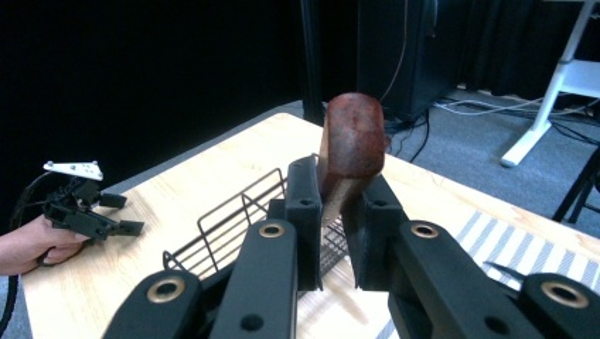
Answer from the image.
Depth reading at the surface at <460, 109>?
Roughly 190 cm
Depth reading at the surface at <537, 257>?
Roughly 40 cm
Depth reading at the surface at <589, 112>?
Roughly 170 cm
Depth reading at the surface at <44, 208>?
Roughly 45 cm
Depth reading at the surface at <440, 134>?
Roughly 171 cm
Depth reading at the surface at <276, 161>?
Roughly 63 cm
For this image, determine the depth of the surface at <358, 100>.
Roughly 7 cm
